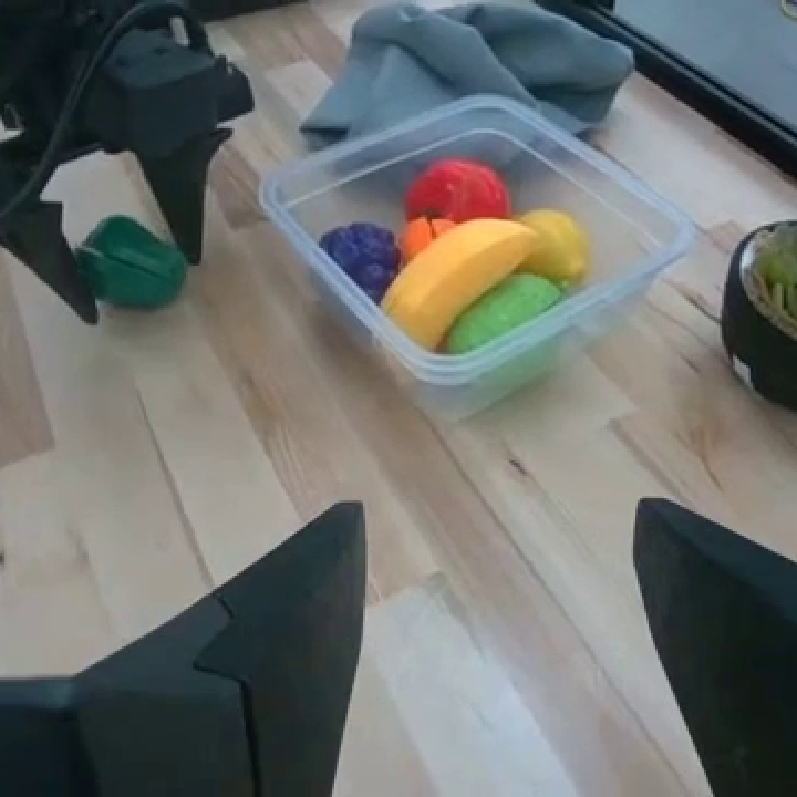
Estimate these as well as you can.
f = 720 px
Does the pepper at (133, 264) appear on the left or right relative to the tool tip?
Left.
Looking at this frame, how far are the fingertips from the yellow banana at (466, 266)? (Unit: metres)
Approximately 0.237 m.
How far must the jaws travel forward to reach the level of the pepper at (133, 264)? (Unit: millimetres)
Approximately 288 mm.
